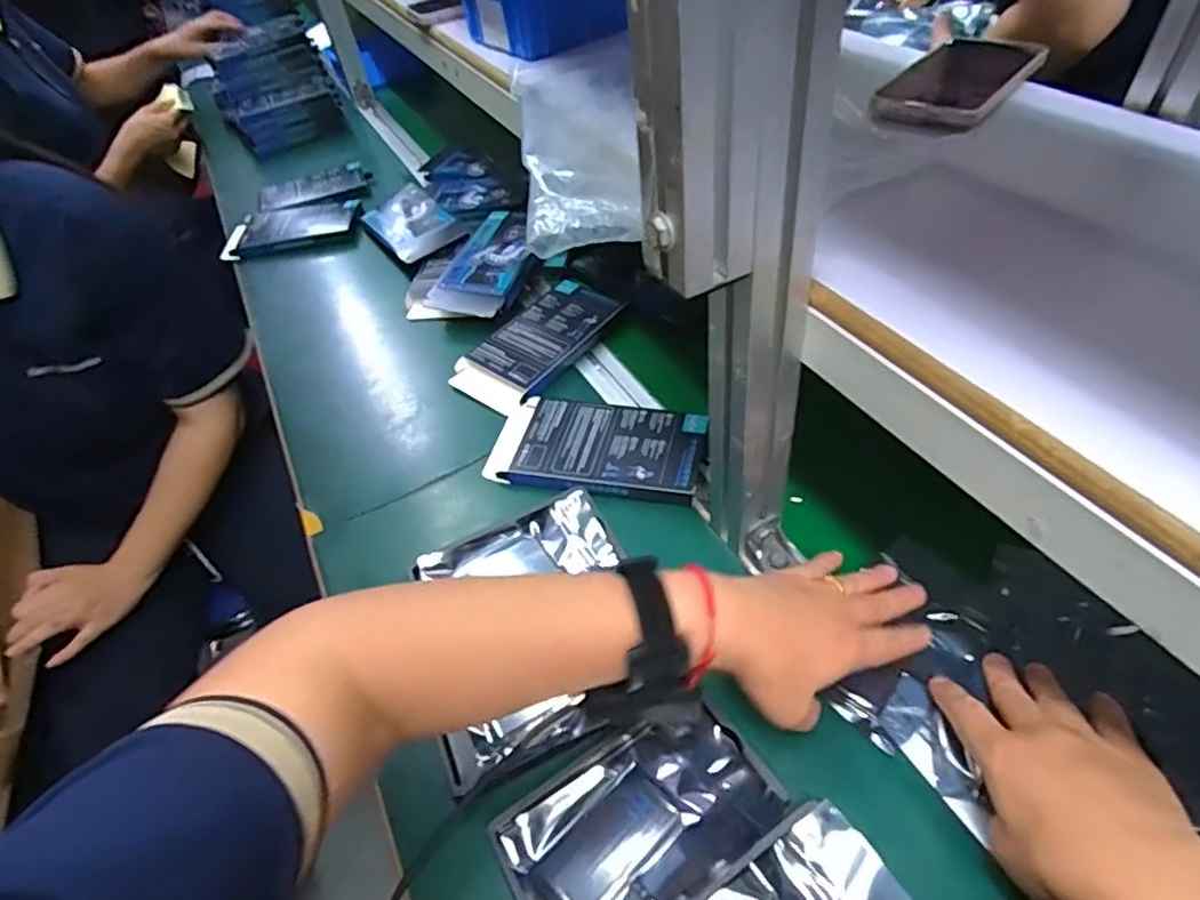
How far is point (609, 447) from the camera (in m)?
0.585
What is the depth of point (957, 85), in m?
0.502
